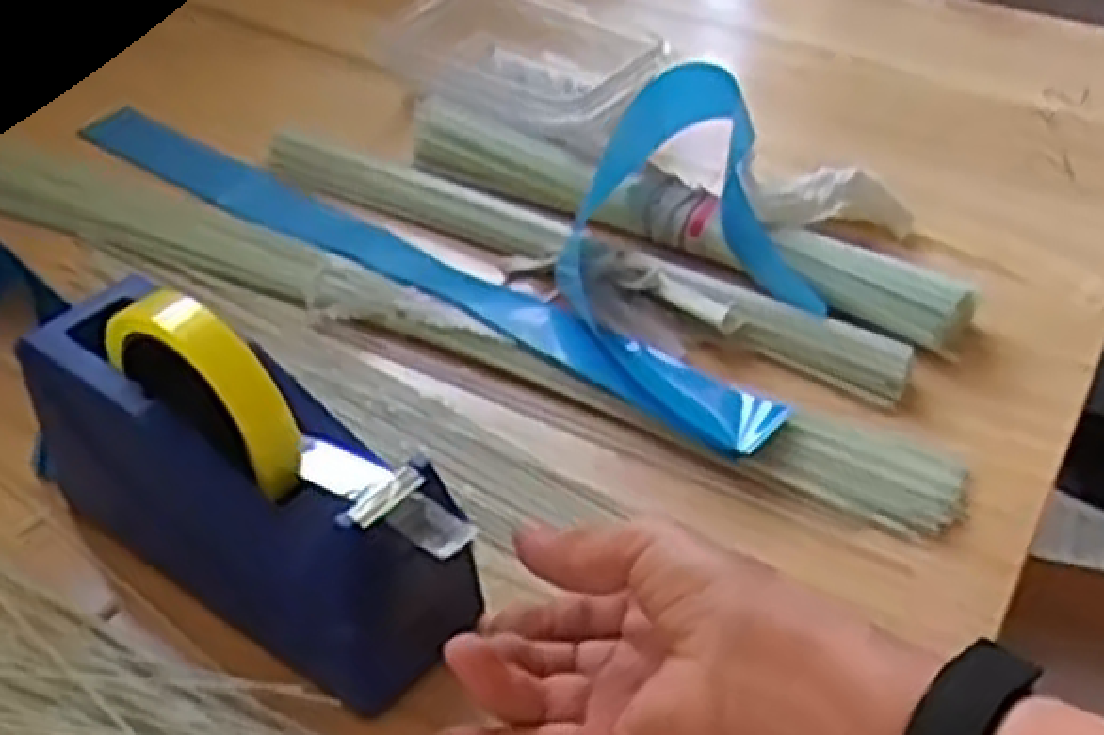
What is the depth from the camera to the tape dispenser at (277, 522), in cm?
54.2
